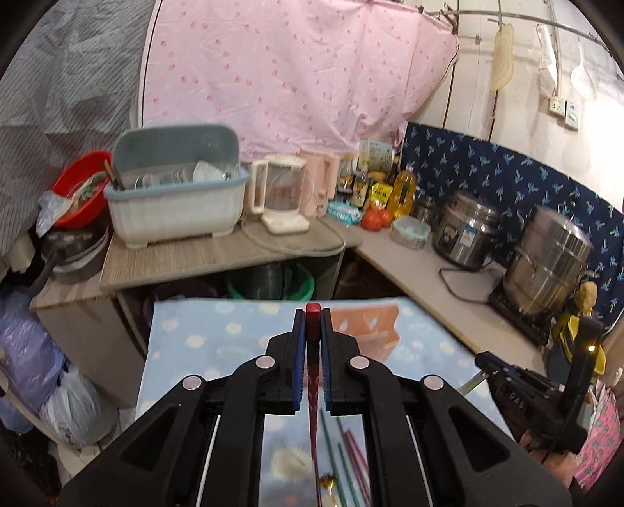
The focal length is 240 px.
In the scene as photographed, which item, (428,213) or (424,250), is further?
(428,213)

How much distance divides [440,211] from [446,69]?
853 mm

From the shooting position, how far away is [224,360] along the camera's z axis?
40.4 centimetres

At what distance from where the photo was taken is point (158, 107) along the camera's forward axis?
1.809 feet

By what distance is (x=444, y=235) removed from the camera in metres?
0.821

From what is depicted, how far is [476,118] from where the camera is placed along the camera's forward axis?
88.2cm

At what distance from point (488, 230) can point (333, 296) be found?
0.718 meters

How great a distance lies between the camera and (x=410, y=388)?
0.064 meters

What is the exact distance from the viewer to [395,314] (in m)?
0.410

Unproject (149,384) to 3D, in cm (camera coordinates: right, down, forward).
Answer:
(-29.2, 23.6, 30.9)

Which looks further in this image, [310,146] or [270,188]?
[310,146]

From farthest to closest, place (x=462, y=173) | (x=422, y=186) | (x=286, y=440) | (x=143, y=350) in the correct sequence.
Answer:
1. (x=422, y=186)
2. (x=462, y=173)
3. (x=143, y=350)
4. (x=286, y=440)

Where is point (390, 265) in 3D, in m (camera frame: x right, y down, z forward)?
(0.256, 0.039, 0.757)

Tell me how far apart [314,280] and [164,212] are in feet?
2.195

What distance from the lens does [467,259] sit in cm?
78.6

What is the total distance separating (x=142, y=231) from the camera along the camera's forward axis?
1.683 feet

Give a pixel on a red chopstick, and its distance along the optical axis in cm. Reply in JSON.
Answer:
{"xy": [312, 370], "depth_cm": 11.6}

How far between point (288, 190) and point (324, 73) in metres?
0.550
